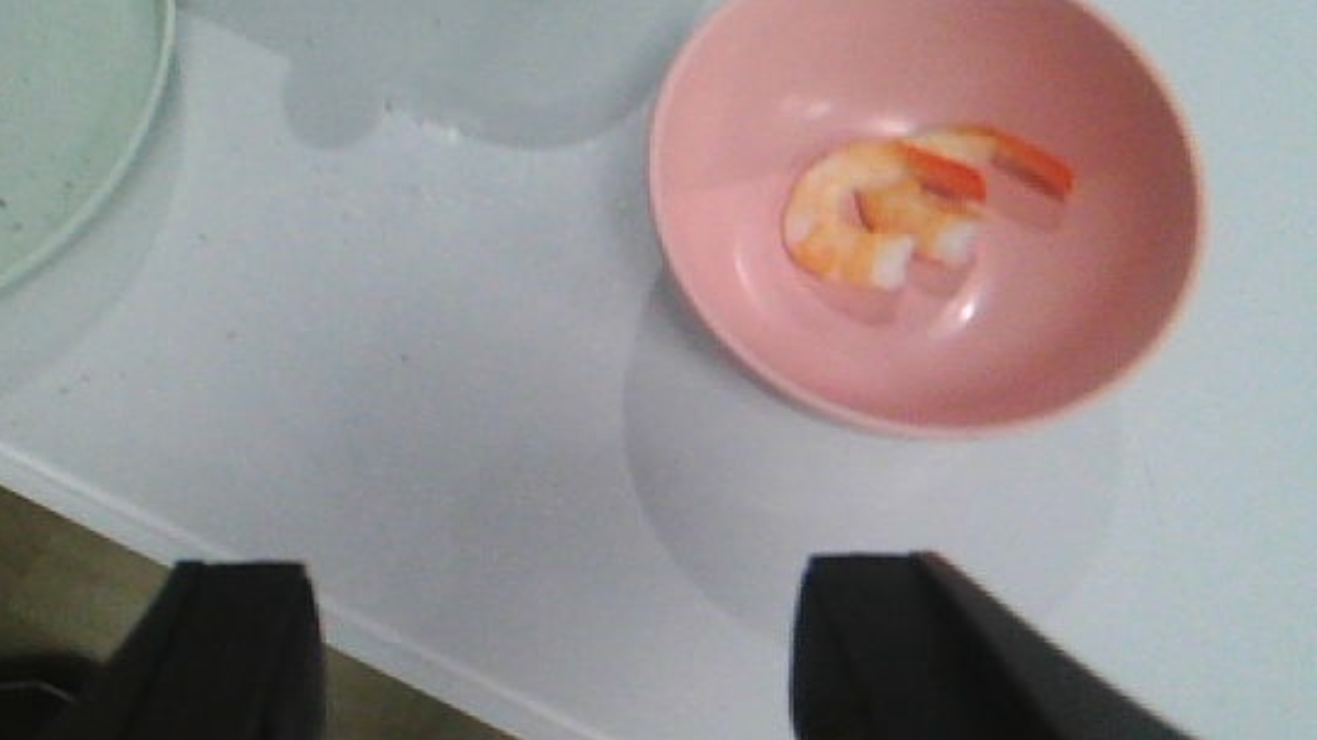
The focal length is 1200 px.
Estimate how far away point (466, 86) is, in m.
0.360
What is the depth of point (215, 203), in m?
0.345
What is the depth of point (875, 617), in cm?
10.0
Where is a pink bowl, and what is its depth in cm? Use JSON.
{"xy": [865, 40], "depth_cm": 32.7}
